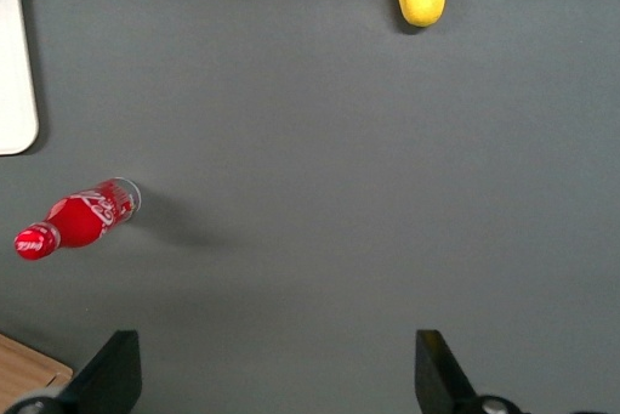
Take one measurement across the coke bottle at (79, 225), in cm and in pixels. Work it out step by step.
True span: about 5.2 cm
Edge pixels: (65, 196), (89, 244)
Apparent span = sqrt((89 - 65)^2 + (244 - 196)^2) = 54 px
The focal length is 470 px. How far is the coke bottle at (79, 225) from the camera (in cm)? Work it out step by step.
Depth = focal length * true span / apparent span = 470 * 5.2 / 54 = 45.3 cm
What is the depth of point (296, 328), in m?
0.58
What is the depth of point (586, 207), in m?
0.56
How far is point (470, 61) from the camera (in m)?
0.53
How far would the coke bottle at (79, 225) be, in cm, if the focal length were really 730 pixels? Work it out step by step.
Depth = focal length * true span / apparent span = 730 * 5.2 / 54 = 70.3 cm
